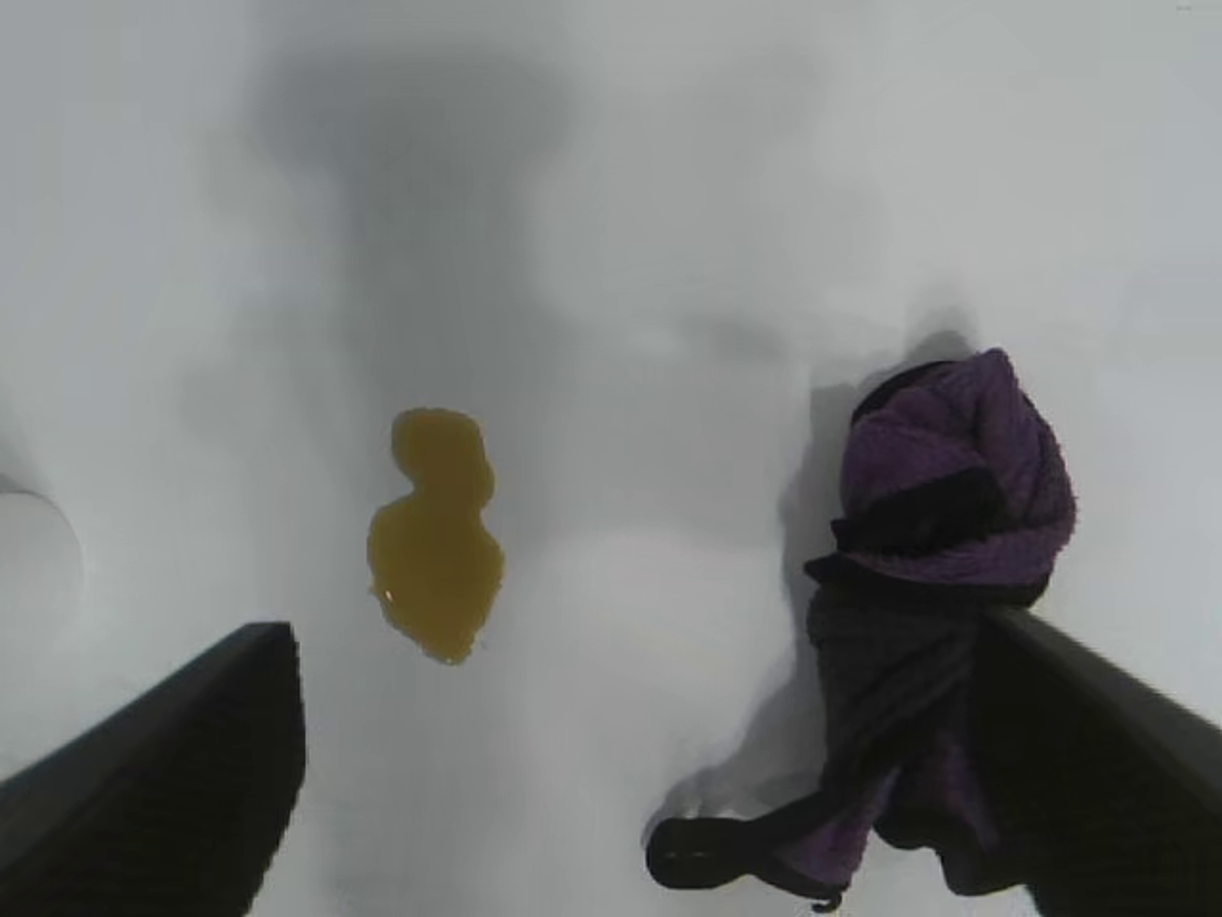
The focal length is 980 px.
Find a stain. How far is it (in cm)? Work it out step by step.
Position in the image: (434, 558)
Endpoints: (436, 409), (436, 658)
Apparent span = 658 − 409 = 249 px
Physical span ≈ 7.2 cm
Distance from the camera = focal length × physical span ÷ apparent span = 980 × 7.2 ÷ 249 = 28.3 cm
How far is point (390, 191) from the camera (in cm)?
28.7
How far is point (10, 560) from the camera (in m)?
0.323
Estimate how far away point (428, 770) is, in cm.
28.4
